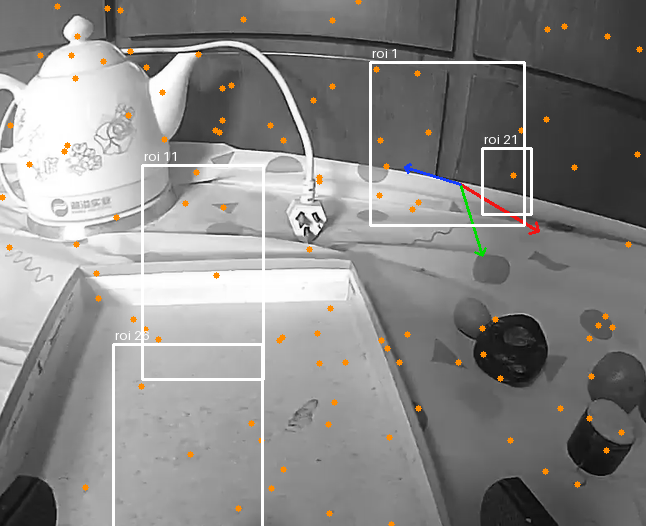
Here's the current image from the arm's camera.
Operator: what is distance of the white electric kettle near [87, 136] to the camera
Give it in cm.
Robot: 39cm
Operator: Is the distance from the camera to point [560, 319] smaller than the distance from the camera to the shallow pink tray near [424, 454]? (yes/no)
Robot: no
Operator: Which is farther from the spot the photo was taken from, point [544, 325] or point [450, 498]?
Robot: point [544, 325]
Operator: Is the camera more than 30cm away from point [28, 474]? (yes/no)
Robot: no
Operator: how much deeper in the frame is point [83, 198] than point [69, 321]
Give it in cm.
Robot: 12cm
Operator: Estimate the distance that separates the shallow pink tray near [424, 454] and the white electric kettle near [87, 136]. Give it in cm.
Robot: 36cm
